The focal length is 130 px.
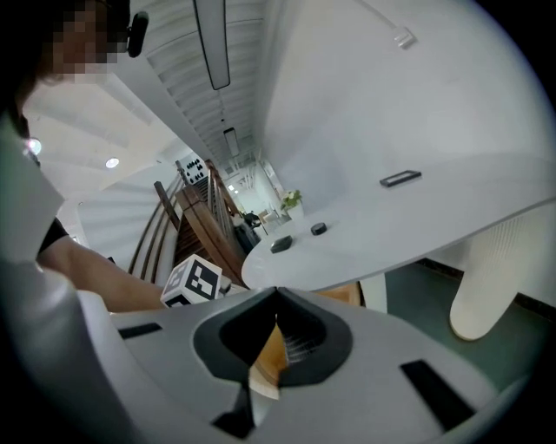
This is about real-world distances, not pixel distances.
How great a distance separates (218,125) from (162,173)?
2484mm

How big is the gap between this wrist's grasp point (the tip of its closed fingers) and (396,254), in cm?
20.6

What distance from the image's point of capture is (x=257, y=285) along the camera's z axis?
29.8cm

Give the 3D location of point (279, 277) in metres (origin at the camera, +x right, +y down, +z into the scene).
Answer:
(0.000, 0.128, 0.288)

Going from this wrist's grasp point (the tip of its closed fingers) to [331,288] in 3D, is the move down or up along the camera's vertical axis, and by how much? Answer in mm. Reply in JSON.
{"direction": "down", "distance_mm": 56}

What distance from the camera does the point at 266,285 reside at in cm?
28.3

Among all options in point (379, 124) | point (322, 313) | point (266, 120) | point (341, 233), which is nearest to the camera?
point (322, 313)

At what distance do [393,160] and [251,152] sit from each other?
385.6 centimetres

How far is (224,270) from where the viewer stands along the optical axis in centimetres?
98.0

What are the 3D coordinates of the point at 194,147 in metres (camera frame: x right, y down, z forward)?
(-1.563, -1.381, 1.954)

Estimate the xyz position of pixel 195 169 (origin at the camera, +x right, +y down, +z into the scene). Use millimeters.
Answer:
(-3667, -2351, 4939)

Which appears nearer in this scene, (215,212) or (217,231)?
(217,231)

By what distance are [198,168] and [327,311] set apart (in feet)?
21.536

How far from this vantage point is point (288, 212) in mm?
635

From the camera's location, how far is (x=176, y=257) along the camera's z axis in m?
2.018

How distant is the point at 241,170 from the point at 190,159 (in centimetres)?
275.2

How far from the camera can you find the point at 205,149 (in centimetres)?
224.2

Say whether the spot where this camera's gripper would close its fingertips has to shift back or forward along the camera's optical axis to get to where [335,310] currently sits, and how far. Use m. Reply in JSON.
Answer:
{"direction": "back", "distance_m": 0.042}

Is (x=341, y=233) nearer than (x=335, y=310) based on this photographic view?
No

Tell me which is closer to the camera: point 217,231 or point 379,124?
point 379,124

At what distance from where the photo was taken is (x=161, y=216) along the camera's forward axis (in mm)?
2139

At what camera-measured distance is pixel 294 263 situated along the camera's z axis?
1.030 feet

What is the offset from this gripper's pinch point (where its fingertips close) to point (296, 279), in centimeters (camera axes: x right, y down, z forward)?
(4.3, 6.4, 14.7)

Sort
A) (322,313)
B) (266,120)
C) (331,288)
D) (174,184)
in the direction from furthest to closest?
(174,184)
(266,120)
(331,288)
(322,313)

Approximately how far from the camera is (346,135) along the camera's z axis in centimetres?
85.2

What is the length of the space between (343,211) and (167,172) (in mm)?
4932

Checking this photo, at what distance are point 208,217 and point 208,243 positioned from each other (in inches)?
7.89
